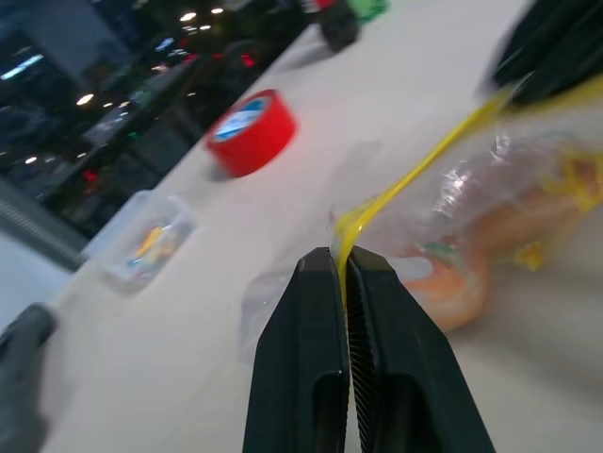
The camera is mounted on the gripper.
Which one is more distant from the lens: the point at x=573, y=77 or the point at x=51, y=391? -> It would be the point at x=51, y=391.
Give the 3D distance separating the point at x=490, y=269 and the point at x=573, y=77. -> It's about 3.6 inches.
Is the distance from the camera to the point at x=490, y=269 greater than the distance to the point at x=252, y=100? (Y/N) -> N
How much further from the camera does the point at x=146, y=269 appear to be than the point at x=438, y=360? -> 12.9 inches farther.
